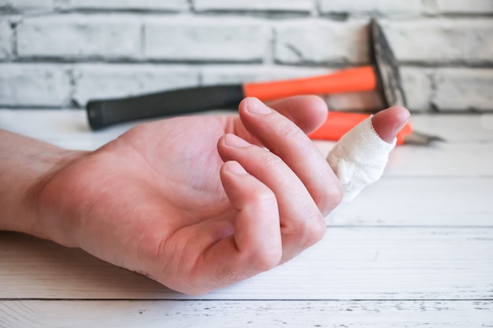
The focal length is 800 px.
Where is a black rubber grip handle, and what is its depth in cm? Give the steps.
Location: (161, 104)
Edges: (87, 115), (242, 93)
Size in pixels = sqrt((242 - 87)^2 + (115 - 93)^2) = 157 px
True size: about 13.8 cm
Distance = focal length * true size / size in pixels = 800 * 13.8 / 157 = 70.3 cm
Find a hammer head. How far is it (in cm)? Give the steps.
Location: (386, 68)
Edges: (372, 19), (397, 105)
Size in pixels = sqrt((397 - 372)^2 + (105 - 19)^2) = 90 px
True size: about 8.4 cm
Distance = focal length * true size / size in pixels = 800 * 8.4 / 90 = 74.7 cm
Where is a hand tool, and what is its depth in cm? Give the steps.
Location: (263, 90)
Edges: (88, 116), (398, 68)
Size in pixels = sqrt((398 - 88)^2 + (116 - 68)^2) = 314 px
True size: about 28.4 cm
Distance = focal length * true size / size in pixels = 800 * 28.4 / 314 = 72.4 cm
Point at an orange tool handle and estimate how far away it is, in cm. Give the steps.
Location: (316, 85)
Edges: (243, 93), (376, 77)
Size in pixels = sqrt((376 - 243)^2 + (93 - 77)^2) = 134 px
True size: about 12.2 cm
Distance = focal length * true size / size in pixels = 800 * 12.2 / 134 = 72.8 cm
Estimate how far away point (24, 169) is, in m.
0.54
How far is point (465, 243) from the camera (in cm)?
53.6
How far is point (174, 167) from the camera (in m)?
0.54
